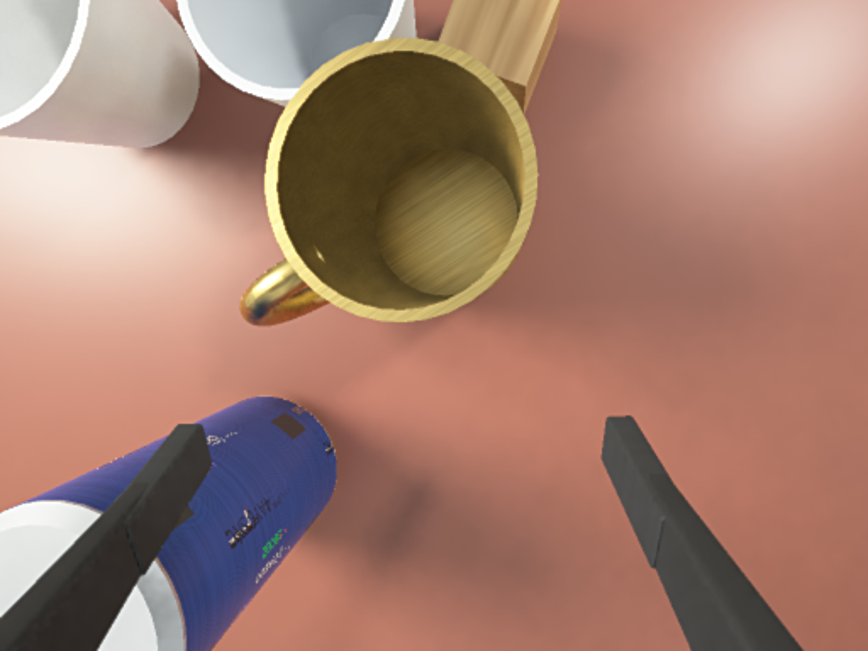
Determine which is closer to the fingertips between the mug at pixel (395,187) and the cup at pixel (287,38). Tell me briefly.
Should be the mug.
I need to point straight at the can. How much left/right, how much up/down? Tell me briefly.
Approximately 5.5 cm to the left and 3.5 cm down.
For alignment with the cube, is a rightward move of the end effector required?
Yes.
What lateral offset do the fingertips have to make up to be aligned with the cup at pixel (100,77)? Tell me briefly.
My estimate is 10.6 cm to the left.
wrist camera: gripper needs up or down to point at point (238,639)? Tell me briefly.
Shift down.
